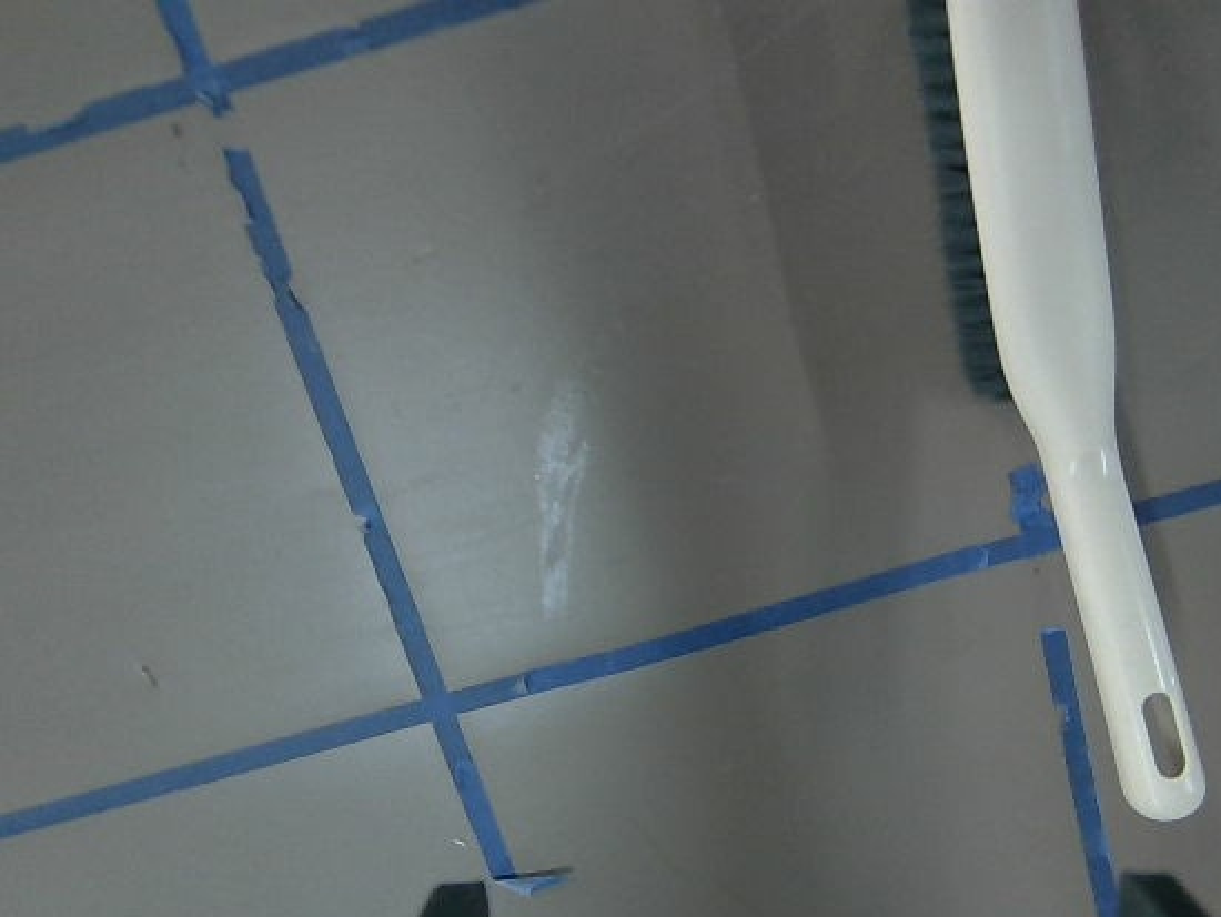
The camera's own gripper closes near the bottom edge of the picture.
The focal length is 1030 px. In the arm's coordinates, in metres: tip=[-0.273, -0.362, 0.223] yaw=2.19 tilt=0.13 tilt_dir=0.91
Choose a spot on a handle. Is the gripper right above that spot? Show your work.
Handle: pixel (1146, 711)
Going straight down, the gripper lands at: (728, 538)
Gap right in the image ~ 0.130 m
Gap up in the image ~ -0.043 m
Image right, in the arm's axes = (cos(yaw), sin(yaw)) = (cos(2.19), sin(2.19)) = (-0.580, 0.814)
Image up, in the arm's axes = (-sin(yaw), cos(yaw)) = (-0.814, -0.580)
Move = gap right * image right + gap up * image up = 0.130 * (-0.580, 0.814) + (-0.043) * (-0.814, -0.580) = (-0.040, 0.131) m
Target = tip + move = (-0.273, -0.362) + (-0.040, 0.131) = (-0.313, -0.231) m
Length of the move = sqrt((-0.040)**2 + 0.131**2) = 0.137 m
Lined up (within 0.02 m)? 0.137 >= 0.02, so no
